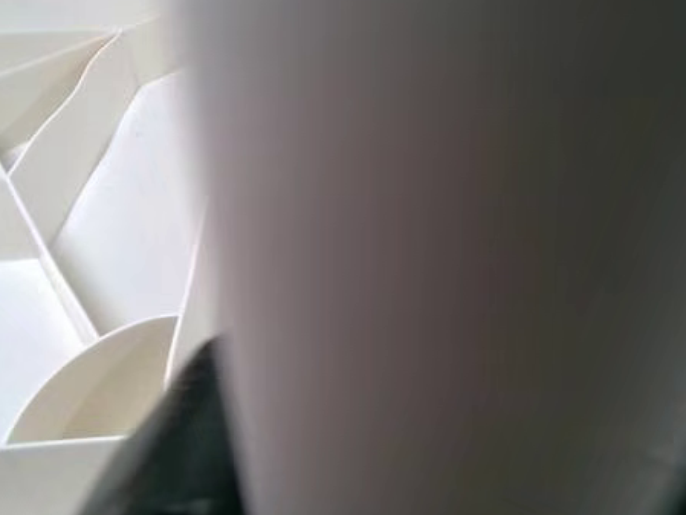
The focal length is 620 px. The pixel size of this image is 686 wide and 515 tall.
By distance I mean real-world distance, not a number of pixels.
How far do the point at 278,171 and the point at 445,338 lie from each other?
0.066 ft

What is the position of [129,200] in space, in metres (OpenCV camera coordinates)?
(-0.085, -0.023, 0.252)

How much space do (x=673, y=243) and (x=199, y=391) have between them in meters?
0.049

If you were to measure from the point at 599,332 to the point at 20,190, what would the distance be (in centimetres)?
24.9

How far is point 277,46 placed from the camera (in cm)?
4.9

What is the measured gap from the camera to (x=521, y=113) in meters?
0.044

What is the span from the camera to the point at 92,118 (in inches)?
12.34

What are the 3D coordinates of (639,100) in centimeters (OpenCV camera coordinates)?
(2.1, -1.1, 4.3)

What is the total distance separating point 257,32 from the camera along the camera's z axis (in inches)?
1.96

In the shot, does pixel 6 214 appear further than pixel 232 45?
Yes

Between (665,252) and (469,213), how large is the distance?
16 mm

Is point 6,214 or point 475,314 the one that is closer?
point 475,314

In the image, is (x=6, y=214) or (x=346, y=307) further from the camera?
(x=6, y=214)

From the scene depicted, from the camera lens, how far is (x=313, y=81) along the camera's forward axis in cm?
4.8

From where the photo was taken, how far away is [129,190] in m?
0.260

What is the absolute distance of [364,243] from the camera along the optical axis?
51 mm

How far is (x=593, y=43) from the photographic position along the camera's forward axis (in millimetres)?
41

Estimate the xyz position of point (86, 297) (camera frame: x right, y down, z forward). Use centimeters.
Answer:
(-8.0, 1.2, 19.7)

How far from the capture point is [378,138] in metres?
0.047
